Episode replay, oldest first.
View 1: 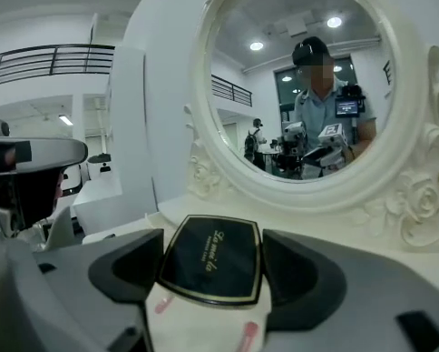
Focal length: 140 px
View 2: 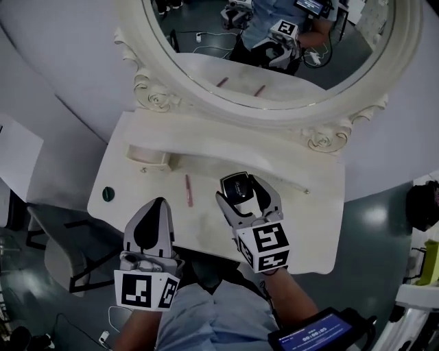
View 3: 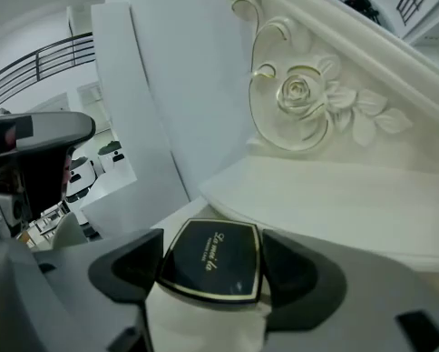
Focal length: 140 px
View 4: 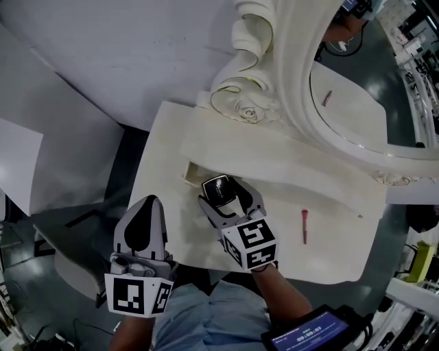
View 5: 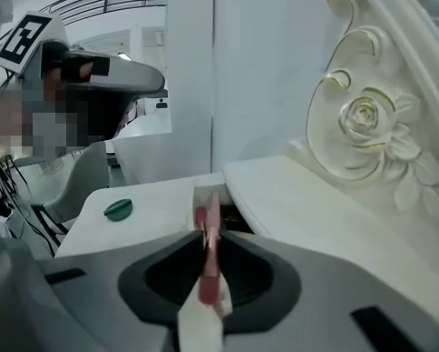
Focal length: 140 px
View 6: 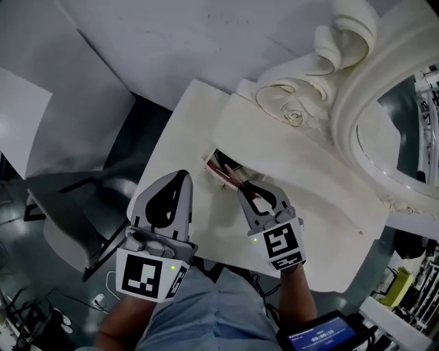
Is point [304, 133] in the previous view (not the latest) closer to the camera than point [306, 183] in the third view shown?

nope

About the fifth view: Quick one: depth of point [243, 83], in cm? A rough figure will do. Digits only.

40

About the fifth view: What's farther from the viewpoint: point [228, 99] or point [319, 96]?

point [228, 99]

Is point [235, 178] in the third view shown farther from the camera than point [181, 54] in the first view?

nope

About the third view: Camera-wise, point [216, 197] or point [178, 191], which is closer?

point [216, 197]

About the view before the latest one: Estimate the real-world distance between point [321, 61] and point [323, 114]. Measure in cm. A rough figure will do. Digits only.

12

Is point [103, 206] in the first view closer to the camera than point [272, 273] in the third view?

nope

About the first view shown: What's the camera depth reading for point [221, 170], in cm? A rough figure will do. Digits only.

34

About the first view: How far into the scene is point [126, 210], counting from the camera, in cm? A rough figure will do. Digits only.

86

